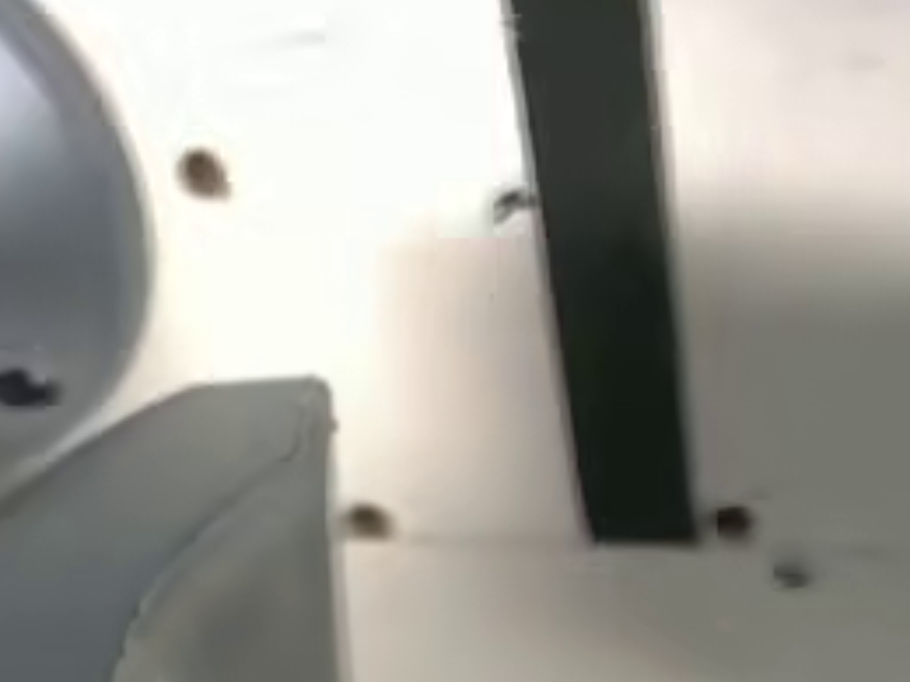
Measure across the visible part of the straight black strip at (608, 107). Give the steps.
Real size ≈ 1.9 cm
Endpoints: (523, 118), (658, 101)
Apparent size = √((658 - 523)² + (118 - 101)²) = 136 px
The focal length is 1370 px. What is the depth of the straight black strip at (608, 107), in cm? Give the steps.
Depth = focal length · real size / apparent size = 1370 · 1.9 / 136 = 19.1 cm
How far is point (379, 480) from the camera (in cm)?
24.5
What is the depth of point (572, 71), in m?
0.191
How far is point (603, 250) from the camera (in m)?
0.205
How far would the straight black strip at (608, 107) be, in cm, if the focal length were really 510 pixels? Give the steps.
Depth = focal length · real size / apparent size = 510 · 1.9 / 136 = 7.1 cm
